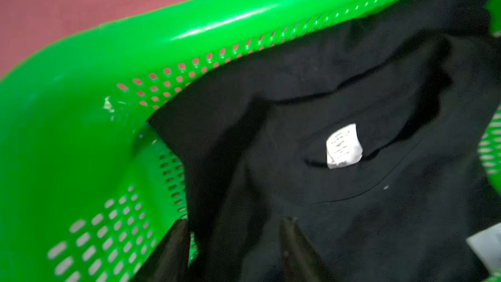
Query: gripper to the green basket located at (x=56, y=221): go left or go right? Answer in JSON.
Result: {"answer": "left"}
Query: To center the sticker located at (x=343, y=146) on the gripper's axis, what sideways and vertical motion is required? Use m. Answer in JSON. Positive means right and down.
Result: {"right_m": 0.076, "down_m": -0.013}
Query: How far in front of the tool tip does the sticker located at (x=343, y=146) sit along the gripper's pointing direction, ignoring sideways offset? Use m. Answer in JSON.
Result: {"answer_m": 0.049}
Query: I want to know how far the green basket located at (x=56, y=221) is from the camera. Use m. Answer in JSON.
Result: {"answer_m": 0.080}
